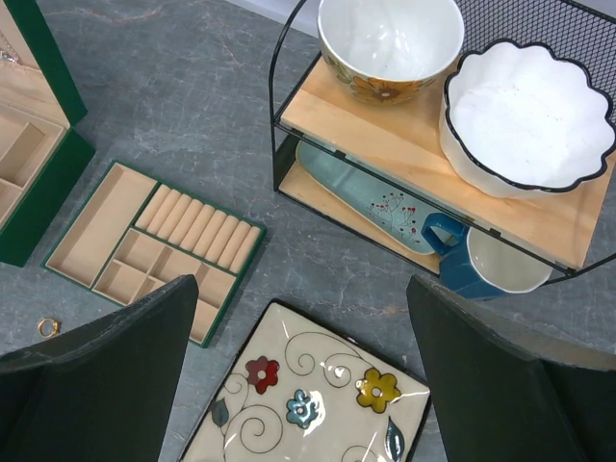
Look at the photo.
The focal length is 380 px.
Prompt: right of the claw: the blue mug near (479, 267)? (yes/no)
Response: yes

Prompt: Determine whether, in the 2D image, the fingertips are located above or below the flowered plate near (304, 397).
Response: above

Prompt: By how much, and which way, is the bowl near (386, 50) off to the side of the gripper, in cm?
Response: 7.7 cm to the right

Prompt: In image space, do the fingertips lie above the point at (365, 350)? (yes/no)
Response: yes

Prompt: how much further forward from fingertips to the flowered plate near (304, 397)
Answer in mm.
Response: 49 mm

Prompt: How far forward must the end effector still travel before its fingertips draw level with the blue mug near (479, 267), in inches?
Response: 4.7 in

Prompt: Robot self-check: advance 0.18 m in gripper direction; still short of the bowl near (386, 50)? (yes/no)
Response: yes

